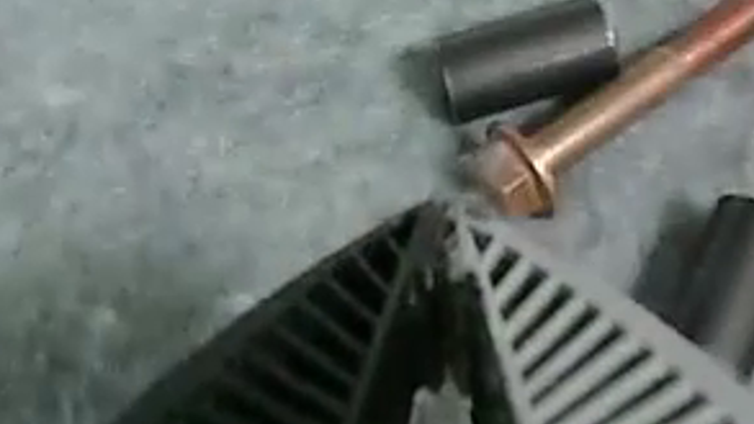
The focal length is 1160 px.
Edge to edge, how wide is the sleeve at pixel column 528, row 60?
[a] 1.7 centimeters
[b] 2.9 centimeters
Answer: [a] 1.7 centimeters
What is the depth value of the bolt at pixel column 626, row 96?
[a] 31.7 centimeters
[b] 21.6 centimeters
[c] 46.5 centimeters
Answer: [b] 21.6 centimeters
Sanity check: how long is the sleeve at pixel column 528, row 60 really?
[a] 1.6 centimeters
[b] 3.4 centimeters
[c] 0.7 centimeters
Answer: [b] 3.4 centimeters
